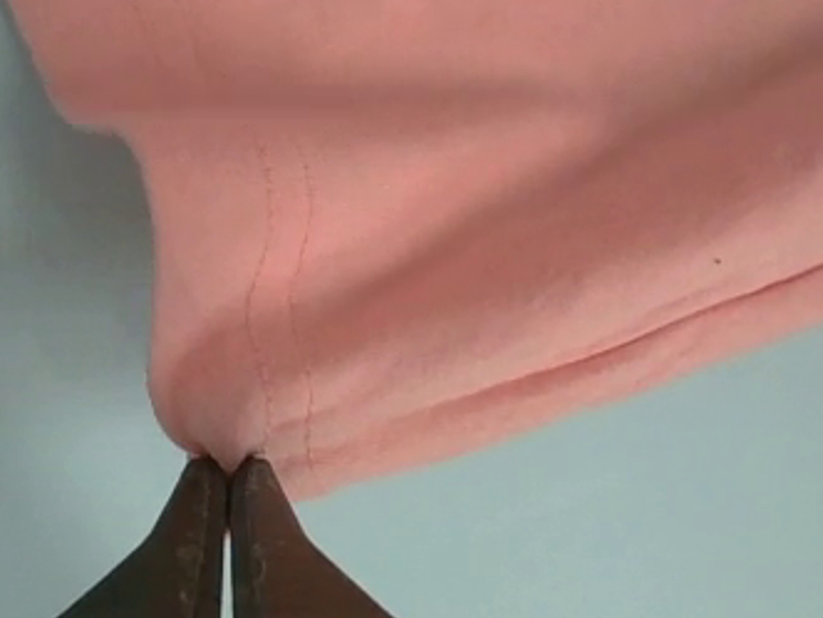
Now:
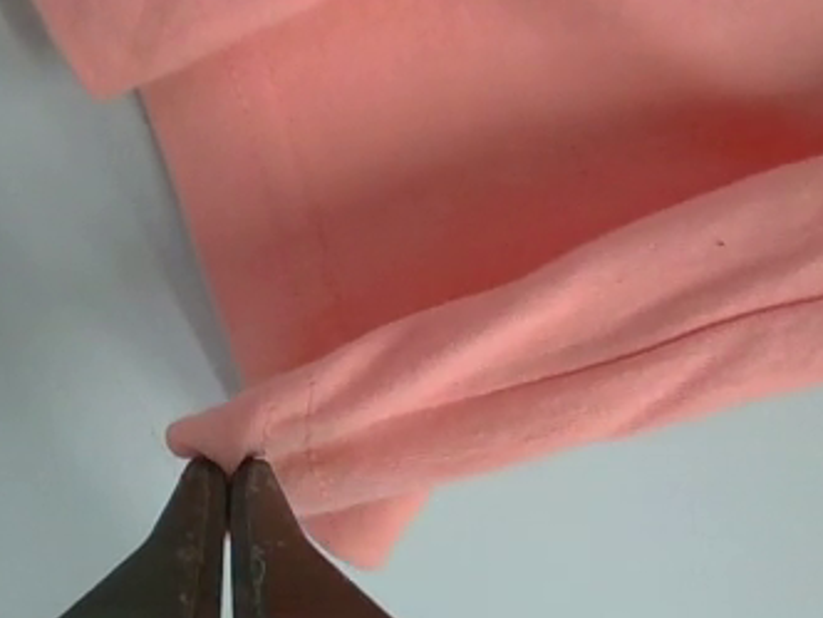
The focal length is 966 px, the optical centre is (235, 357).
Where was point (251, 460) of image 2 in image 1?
on the gripper
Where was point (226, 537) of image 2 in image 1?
on the gripper
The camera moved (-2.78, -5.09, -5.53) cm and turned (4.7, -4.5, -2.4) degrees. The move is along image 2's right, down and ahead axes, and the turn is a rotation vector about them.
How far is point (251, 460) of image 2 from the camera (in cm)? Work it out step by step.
Same point in image 1: it moves with the camera, so can't triangulate
Depth by eye ≈ 14.6 cm
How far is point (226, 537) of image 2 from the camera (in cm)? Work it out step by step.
Same point in image 1: it moves with the camera, so can't triangulate
Depth by eye ≈ 11.8 cm
